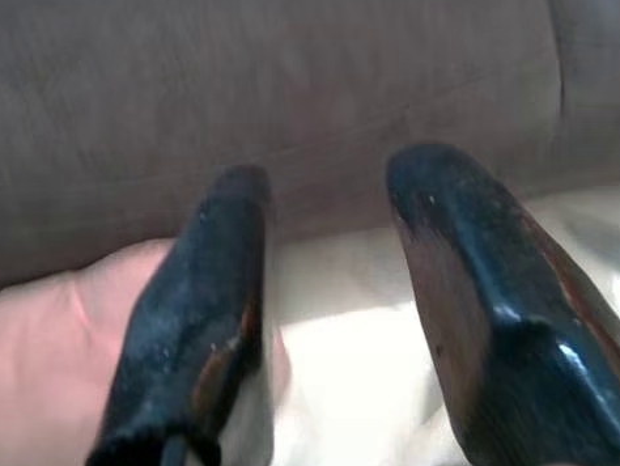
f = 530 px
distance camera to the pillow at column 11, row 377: 41.4 centimeters
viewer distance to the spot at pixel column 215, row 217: 6.8 centimeters
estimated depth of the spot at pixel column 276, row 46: 32.9 centimeters
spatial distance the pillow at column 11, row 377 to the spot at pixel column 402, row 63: 37.8 centimeters
